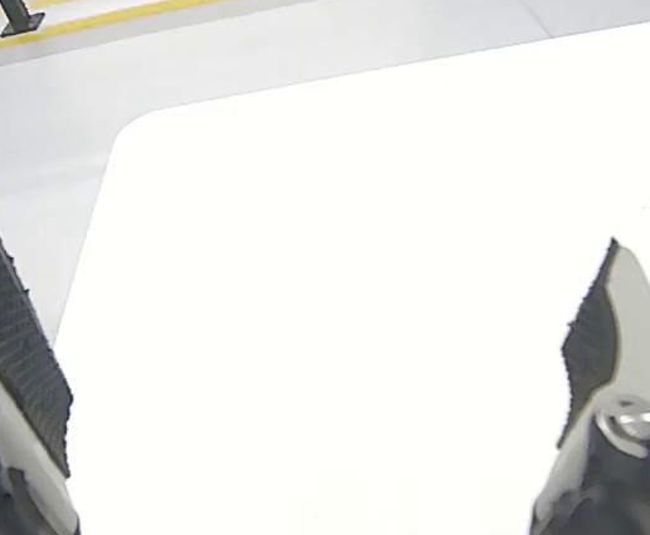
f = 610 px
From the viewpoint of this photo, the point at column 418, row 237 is 29 centimeters away.
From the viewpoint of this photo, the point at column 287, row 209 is 31 centimeters away.
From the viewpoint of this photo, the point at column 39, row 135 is 170 centimeters away.
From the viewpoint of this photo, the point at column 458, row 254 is 28 centimeters away.
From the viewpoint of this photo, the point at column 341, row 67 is 165 centimeters away.
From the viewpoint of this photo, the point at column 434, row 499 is 21 centimeters away.
